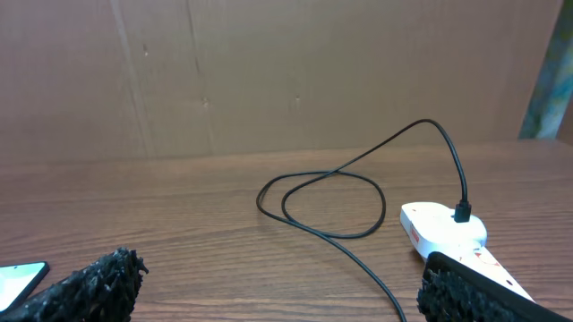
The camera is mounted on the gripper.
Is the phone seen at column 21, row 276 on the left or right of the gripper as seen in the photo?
Left
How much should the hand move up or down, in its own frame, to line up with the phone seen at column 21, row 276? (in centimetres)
19.7 centimetres down
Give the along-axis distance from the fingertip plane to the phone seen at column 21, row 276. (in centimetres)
Approx. 17.8 centimetres
